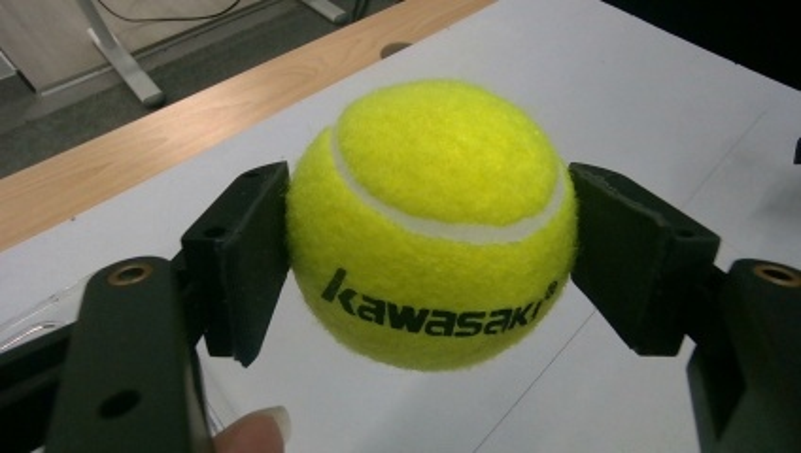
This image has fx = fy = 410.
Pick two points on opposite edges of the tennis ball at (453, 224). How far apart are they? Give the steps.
True size ~ 6.7 cm
Opposite edges: (288, 224), (575, 224)
Size in the image = 575 - 288 = 287 px
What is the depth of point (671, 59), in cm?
44.4
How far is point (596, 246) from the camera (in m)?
0.098
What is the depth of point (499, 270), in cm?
8.1
